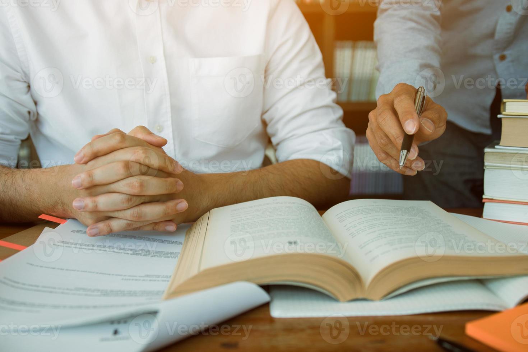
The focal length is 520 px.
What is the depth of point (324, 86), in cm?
104.6
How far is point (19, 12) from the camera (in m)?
0.872
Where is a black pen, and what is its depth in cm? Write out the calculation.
Location: (411, 137)
Endpoints: (399, 168), (423, 87)
Apparent size = √((423 − 399)² + (168 − 87)²) = 84 px
Actual size ≈ 11.8 cm
Distance = focal length × actual size / apparent size = 520 × 11.8 / 84 = 73.0 cm
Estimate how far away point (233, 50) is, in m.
1.003
